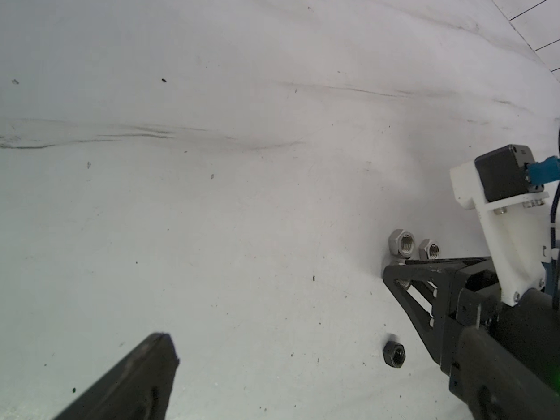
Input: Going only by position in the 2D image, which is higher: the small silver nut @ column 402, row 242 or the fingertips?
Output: The small silver nut @ column 402, row 242 is higher in the 2D image.
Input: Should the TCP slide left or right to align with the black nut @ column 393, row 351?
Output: Right for the black nut @ column 393, row 351.
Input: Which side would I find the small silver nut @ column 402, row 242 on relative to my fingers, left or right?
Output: Easy: right.
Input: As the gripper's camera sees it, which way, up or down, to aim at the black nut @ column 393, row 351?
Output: Down, in its own frame.
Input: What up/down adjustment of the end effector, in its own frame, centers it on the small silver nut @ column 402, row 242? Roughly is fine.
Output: Move the gripper 11 cm down.
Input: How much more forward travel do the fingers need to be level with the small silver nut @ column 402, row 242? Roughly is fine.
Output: Approximately 17 cm.
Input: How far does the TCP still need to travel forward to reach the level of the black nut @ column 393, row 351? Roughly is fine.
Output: Still 11 cm.
